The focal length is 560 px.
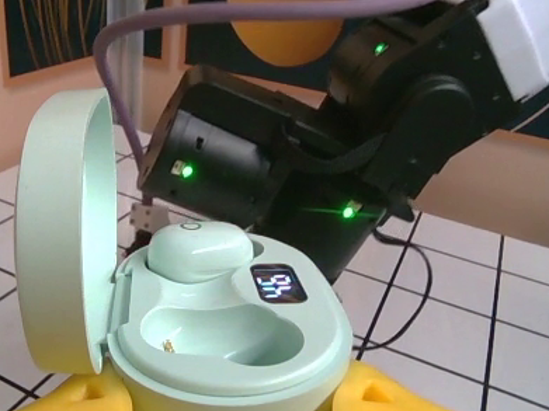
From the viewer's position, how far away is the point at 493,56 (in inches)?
9.82

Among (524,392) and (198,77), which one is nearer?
(198,77)

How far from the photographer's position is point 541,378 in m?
0.49

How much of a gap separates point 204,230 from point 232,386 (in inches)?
1.55

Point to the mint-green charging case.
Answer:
(233,351)

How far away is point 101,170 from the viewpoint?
0.336ft

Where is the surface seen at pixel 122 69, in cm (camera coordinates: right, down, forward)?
(-24.7, -22.2, 88.2)

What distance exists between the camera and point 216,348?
0.299 ft

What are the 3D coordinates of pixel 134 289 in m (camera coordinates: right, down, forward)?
(-0.025, 0.015, 0.096)

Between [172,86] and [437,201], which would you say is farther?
[172,86]

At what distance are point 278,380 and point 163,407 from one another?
0.054 ft

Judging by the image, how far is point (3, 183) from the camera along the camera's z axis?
664mm

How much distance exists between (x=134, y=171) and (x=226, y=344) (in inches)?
26.55

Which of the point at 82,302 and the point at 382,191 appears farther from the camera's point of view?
the point at 382,191

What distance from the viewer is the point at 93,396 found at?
0.08 meters

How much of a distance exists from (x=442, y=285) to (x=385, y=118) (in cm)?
39.0

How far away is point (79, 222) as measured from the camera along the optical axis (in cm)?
6.4

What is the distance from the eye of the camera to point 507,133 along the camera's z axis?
29.06 inches
